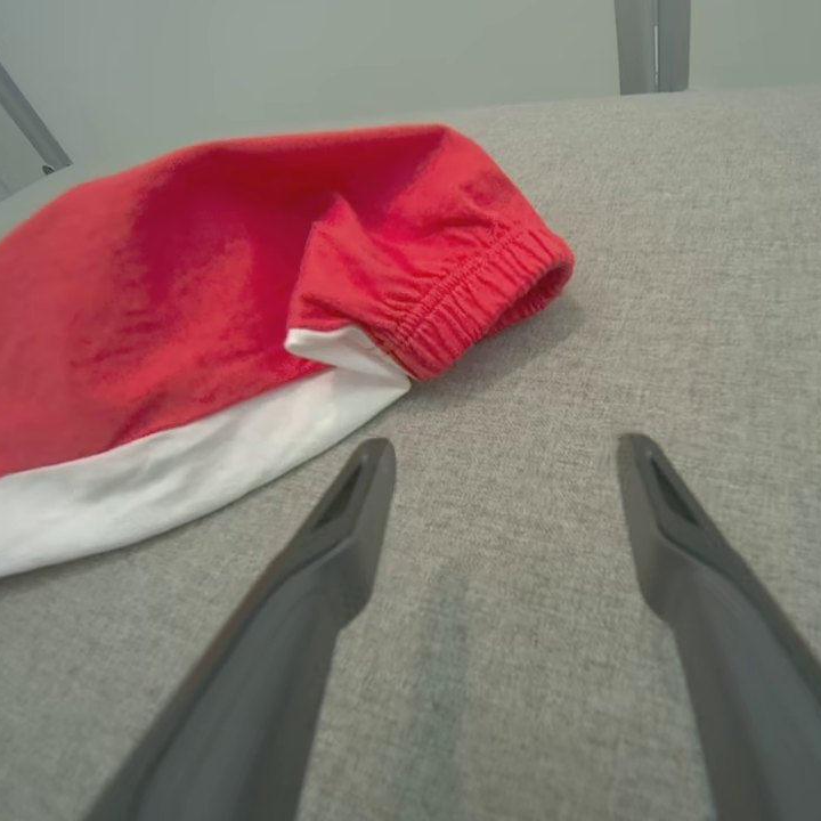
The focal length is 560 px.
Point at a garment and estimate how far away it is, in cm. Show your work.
Location: (214, 306)
Edge pixels: (41, 209), (212, 508)
Apparent size = sqrt((212 - 41)**2 + (508 - 209)**2) = 344 px
Physical size ~ 8.9 cm
Depth = focal length * physical size / apparent size = 560 * 8.9 / 344 = 14.5 cm
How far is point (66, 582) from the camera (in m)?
0.16
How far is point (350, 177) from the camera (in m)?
0.16
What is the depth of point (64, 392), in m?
0.14
